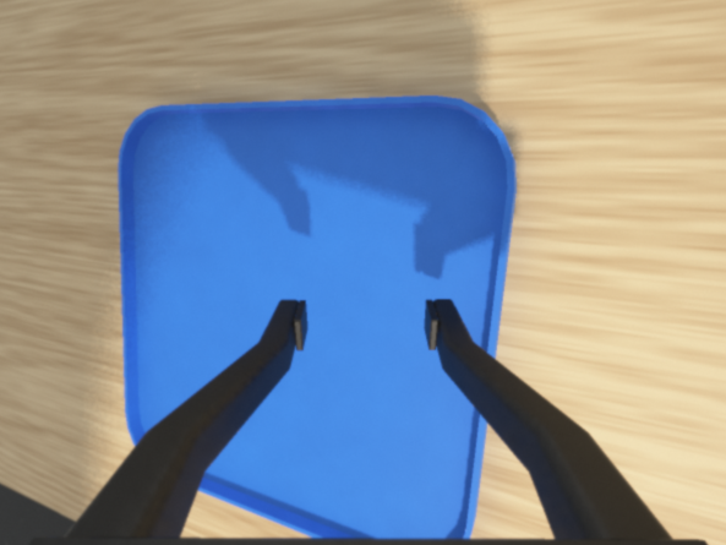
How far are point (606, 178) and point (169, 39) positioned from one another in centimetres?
21.9

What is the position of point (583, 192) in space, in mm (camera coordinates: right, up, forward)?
(81, 29, 161)

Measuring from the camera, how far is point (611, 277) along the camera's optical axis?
16.0 cm

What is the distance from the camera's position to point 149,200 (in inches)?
9.58

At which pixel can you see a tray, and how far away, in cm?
(364, 276), 19.6 cm

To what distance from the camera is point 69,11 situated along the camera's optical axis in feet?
0.84

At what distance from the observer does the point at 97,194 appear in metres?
0.26

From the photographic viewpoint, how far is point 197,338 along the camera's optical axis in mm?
241

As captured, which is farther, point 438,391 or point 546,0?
point 438,391

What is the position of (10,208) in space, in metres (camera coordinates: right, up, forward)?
(-0.244, 0.044, 0.301)

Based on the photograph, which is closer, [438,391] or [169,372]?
[438,391]

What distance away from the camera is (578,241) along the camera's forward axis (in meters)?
0.16

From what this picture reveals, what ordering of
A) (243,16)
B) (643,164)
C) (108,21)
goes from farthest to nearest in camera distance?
1. (108,21)
2. (243,16)
3. (643,164)

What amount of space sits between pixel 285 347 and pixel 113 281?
0.19 meters

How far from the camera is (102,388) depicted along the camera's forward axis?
0.933ft

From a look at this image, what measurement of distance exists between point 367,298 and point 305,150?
74mm

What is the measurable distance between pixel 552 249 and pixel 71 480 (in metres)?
0.35

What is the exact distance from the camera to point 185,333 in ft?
0.80
